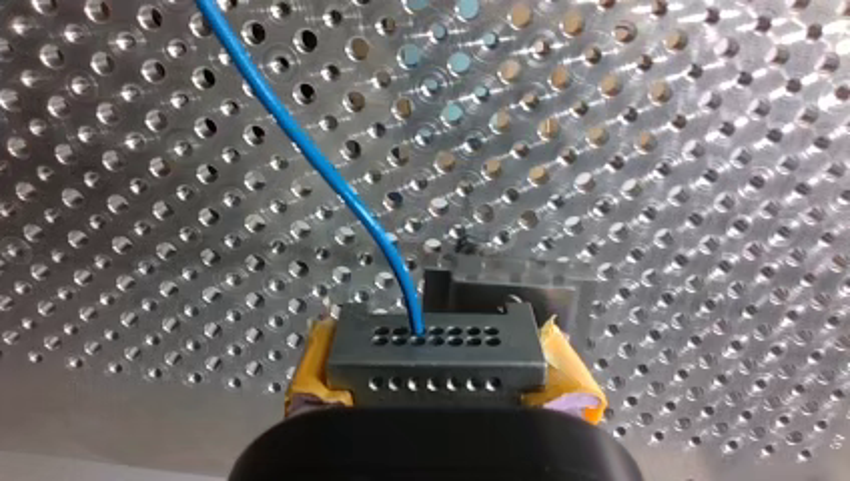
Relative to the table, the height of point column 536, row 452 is 18.8 cm.
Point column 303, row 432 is 18.6 cm above the table.
